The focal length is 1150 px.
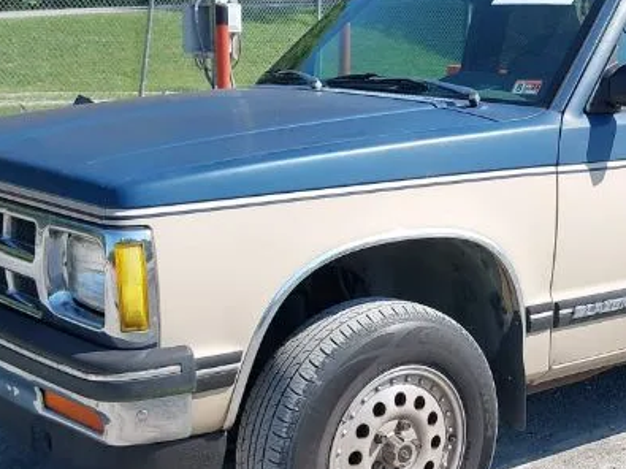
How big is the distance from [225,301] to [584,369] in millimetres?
1564

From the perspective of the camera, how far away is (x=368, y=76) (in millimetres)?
4415

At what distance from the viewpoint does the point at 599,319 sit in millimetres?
4017

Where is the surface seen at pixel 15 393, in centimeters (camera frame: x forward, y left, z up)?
(332, 84, -45)

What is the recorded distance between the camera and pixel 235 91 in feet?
14.7

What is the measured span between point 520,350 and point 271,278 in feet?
3.39

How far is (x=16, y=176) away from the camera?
3.36 meters

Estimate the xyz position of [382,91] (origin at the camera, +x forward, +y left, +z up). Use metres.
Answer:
(4.20, -0.26, 0.52)

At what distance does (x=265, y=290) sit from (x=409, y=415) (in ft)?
2.15

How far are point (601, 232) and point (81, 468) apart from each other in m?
1.90

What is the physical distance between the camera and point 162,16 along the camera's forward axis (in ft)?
74.9

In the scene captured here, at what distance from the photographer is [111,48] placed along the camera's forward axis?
20782 mm

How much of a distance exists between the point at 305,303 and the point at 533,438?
150 cm

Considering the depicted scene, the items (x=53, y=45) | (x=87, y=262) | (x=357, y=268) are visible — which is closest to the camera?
(x=87, y=262)

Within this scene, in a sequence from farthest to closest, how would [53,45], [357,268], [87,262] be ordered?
1. [53,45]
2. [357,268]
3. [87,262]

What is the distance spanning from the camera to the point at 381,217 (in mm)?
3411

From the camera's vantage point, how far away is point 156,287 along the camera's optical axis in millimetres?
3033

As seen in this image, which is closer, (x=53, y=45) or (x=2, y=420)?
(x=2, y=420)

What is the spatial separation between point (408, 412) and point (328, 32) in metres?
1.98

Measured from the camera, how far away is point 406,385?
11.4ft

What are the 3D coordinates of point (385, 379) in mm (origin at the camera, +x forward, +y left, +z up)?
(3426, -218, -434)

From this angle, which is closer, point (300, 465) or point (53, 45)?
point (300, 465)

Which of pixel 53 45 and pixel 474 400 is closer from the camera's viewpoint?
pixel 474 400
